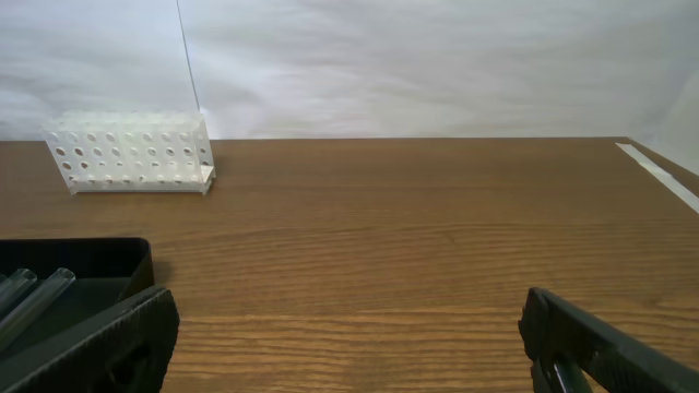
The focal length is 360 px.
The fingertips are 17.2 centimetres off the table.
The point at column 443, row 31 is 17.6 centimetres above the table.
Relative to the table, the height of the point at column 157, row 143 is 7.6 centimetres.
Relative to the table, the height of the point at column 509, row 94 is 8.0 centimetres.
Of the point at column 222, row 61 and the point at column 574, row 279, the point at column 574, row 279 is lower.
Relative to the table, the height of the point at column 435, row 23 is 18.8 centimetres.
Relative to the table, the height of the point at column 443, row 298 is 0.0 centimetres.
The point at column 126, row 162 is 5.0 centimetres above the table.
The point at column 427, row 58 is 13.6 centimetres above the table.
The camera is 24.9 centimetres above the table.
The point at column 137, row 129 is 9.0 centimetres above the table.
